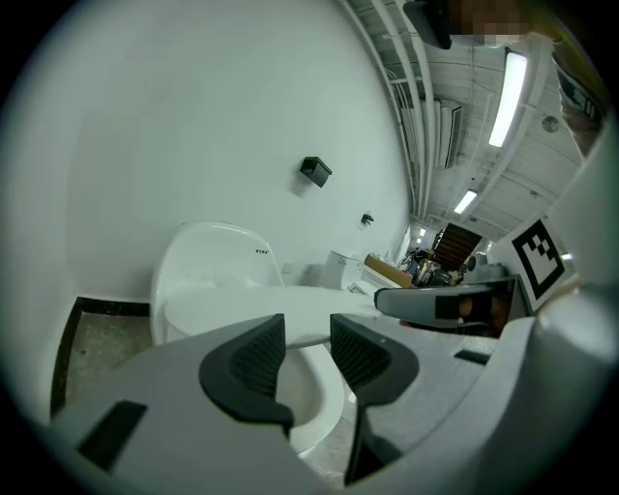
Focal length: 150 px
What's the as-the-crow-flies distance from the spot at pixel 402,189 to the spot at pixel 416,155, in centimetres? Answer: Around 76.7cm, point to point.
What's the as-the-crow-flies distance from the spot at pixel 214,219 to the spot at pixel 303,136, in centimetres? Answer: Around 67.3cm, point to point.
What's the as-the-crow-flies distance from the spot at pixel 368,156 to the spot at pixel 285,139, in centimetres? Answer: Around 101.6cm, point to point.
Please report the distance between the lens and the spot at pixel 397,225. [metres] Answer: 3.434m.
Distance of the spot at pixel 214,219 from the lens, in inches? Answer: Maybe 23.9in.
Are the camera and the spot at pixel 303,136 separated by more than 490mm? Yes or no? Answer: Yes.
